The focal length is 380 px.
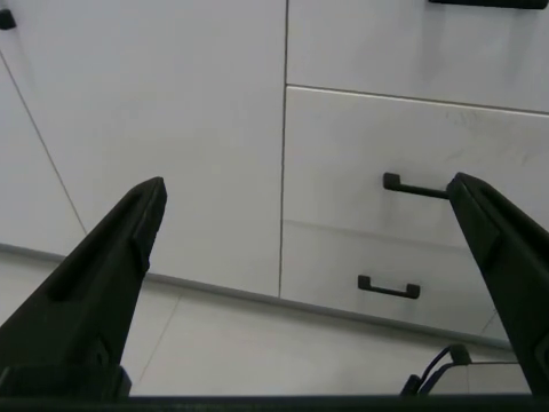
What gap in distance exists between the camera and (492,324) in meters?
0.624

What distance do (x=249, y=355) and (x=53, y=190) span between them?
464 millimetres

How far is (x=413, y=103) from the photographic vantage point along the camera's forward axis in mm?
414

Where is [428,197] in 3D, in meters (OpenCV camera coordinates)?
(0.203, -0.011, 0.487)

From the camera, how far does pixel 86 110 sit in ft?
1.733

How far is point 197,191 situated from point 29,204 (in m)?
0.357

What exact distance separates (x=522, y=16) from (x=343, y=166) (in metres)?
0.236

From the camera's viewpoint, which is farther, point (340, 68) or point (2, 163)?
point (2, 163)

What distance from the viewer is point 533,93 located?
380 millimetres

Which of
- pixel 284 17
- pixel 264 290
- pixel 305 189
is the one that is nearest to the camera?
pixel 284 17

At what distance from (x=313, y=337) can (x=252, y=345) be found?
124 mm

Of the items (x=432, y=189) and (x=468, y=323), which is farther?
(x=468, y=323)

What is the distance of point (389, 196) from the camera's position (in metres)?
0.499

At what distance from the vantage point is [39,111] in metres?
0.551

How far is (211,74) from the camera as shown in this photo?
1.477ft

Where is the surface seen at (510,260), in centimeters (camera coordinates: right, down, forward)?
(6.3, 1.4, 9.7)

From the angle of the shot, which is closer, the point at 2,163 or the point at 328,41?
the point at 328,41

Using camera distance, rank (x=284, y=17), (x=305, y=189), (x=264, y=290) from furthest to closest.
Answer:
(x=264, y=290), (x=305, y=189), (x=284, y=17)

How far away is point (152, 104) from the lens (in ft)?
1.628

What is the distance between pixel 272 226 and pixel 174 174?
0.548 ft

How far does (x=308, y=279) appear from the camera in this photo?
2.129 feet

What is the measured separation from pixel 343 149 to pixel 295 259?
0.737ft

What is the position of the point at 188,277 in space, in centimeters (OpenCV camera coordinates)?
(-16.3, 13.7, 72.2)
